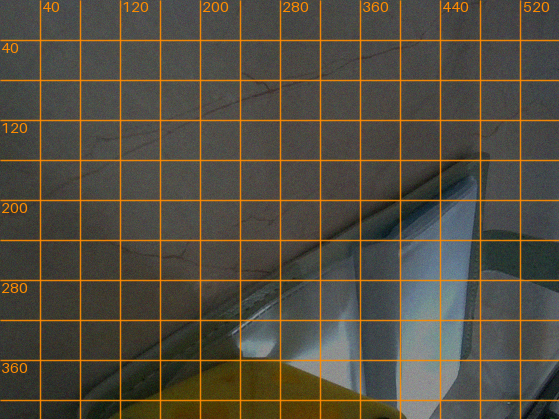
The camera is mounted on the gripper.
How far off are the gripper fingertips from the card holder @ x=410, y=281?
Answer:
2.2in
